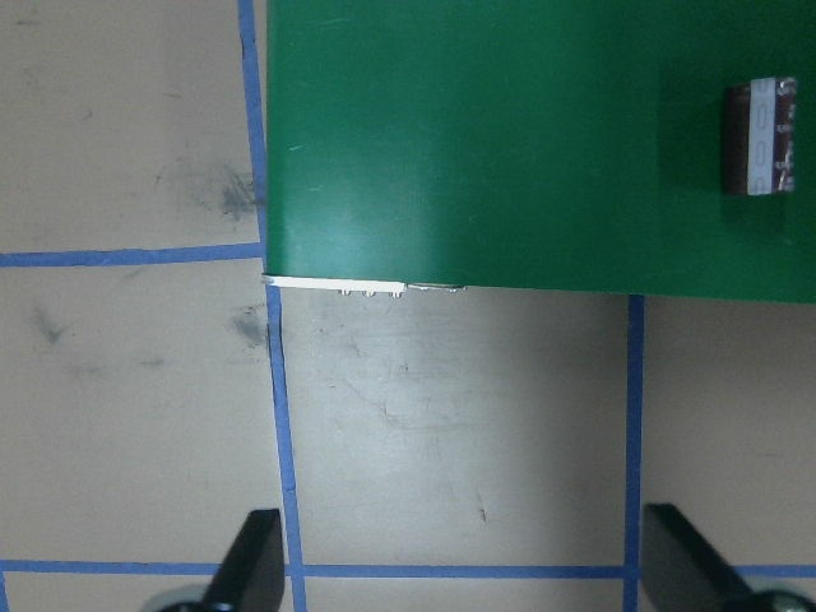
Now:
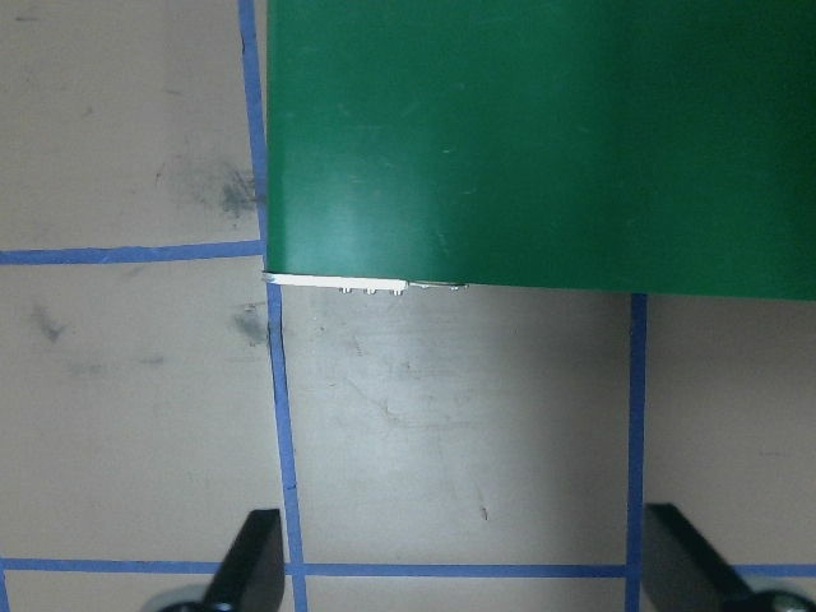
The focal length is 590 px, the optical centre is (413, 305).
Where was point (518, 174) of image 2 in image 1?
[515, 176]
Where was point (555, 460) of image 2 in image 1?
[553, 461]
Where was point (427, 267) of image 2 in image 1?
[426, 269]
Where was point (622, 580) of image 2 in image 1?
[620, 581]
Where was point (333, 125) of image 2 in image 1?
[332, 128]
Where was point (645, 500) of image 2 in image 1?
[643, 500]
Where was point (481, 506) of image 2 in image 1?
[479, 507]
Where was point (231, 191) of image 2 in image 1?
[231, 194]
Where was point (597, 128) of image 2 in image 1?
[594, 131]
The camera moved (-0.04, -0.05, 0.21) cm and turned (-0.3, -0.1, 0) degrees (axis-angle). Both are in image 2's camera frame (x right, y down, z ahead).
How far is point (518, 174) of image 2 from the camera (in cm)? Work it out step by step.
In image 1: (515, 176)
Lens distortion: small
With the camera's turn undone = (515, 176) rotated by (0.3, 0.1, 0) degrees = (516, 173)
Shift in x = 516 - 518 = -2 px, too small to triangulate
Depth by eye ≈ 30.5 cm
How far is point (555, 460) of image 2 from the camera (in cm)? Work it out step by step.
In image 1: (553, 461)
Lens distortion: small
With the camera's turn undone = (553, 461) rotated by (0.3, 0.1, 0) degrees = (554, 458)
Shift in y = 458 - 460 = -2 px, too small to triangulate
Depth by eye ≈ 40.6 cm
